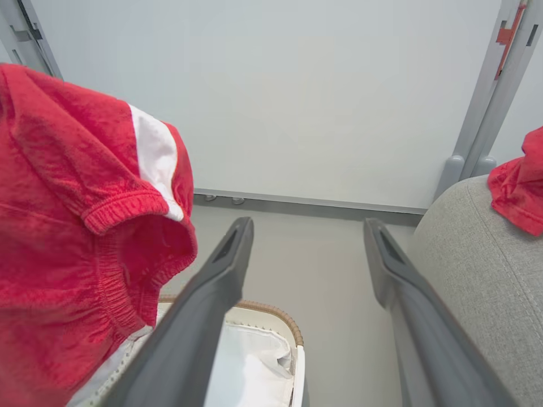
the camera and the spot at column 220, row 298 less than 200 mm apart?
yes
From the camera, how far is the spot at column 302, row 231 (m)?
0.763
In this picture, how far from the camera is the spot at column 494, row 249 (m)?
0.263
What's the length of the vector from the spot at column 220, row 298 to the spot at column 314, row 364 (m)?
0.490
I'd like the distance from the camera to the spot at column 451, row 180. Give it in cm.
60.7
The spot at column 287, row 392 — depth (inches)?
16.1
